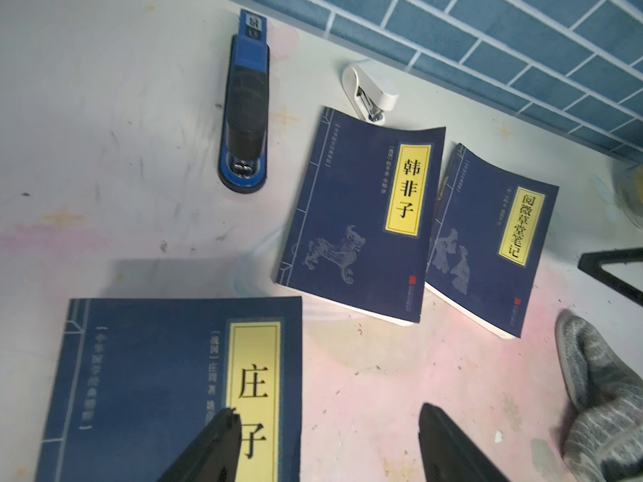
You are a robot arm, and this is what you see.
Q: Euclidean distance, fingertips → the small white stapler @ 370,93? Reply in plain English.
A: The straight-line distance between the gripper tips and the small white stapler @ 370,93 is 28.0 centimeters.
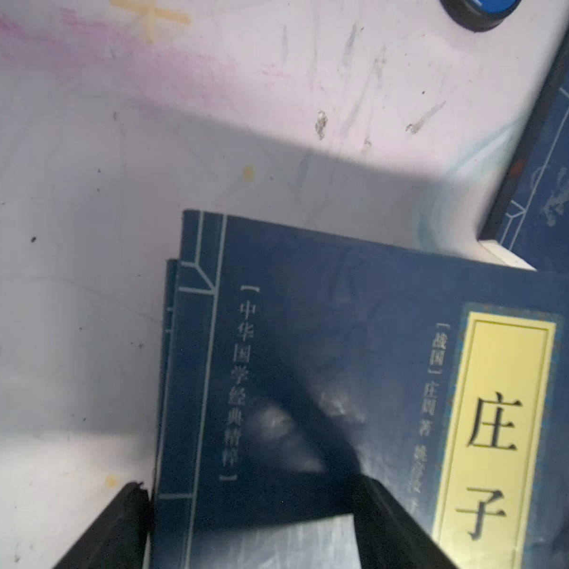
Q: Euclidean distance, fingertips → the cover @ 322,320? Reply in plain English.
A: The straight-line distance between the gripper tips and the cover @ 322,320 is 5.0 centimeters.
